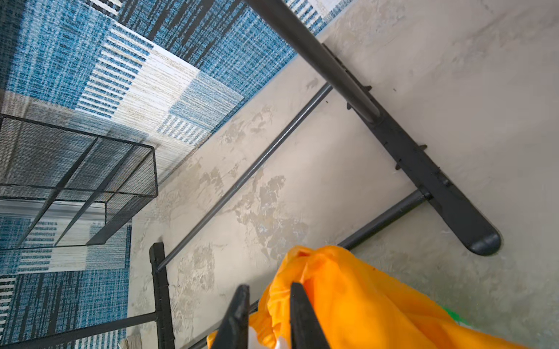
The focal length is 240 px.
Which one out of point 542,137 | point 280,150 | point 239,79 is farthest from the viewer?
point 239,79

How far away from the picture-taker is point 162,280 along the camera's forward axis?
58.0cm

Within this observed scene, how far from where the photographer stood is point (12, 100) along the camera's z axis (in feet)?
1.32

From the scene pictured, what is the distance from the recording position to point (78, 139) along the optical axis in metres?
0.49

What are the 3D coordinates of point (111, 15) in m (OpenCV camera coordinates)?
(-0.244, -0.216, 0.334)

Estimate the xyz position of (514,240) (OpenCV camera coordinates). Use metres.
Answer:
(0.201, 0.052, 0.223)

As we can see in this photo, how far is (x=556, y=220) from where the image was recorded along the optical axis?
0.21 metres

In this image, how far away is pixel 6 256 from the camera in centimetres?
61.5

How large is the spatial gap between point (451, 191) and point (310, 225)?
0.574ft

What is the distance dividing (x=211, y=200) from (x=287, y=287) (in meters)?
0.41

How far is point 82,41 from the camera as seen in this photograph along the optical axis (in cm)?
35.2

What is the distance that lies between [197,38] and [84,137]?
12.51 inches

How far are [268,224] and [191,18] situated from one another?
0.33m

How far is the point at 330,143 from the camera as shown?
1.172 feet

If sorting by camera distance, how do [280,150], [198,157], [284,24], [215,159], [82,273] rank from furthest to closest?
[82,273] → [198,157] → [215,159] → [280,150] → [284,24]

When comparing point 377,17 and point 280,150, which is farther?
point 280,150

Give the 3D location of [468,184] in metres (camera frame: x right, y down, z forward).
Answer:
(0.184, 0.008, 0.248)

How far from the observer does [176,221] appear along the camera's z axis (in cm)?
60.8

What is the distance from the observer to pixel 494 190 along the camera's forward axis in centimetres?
23.5

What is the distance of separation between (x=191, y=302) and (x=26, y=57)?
0.49 metres

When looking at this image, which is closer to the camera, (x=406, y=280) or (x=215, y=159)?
(x=406, y=280)

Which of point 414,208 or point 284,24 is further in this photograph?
point 414,208

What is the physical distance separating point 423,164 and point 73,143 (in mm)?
631
